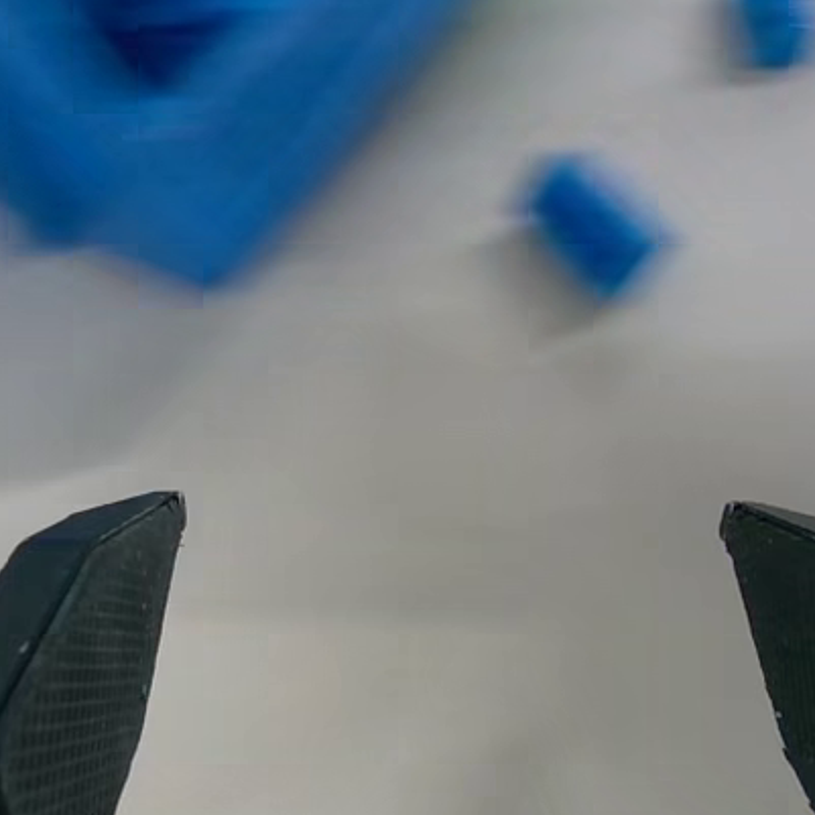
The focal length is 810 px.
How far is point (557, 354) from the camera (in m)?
0.160
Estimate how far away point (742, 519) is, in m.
0.095
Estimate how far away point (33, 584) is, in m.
0.068
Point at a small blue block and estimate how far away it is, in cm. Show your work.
Position in the image: (608, 236)
Edge pixels: (559, 255), (618, 190)
Apparent size = sqrt((618 - 559)**2 + (255 - 190)**2) = 88 px
Real size ~ 1.8 cm
Distance = focal length * real size / apparent size = 810 * 1.8 / 88 = 16.6 cm
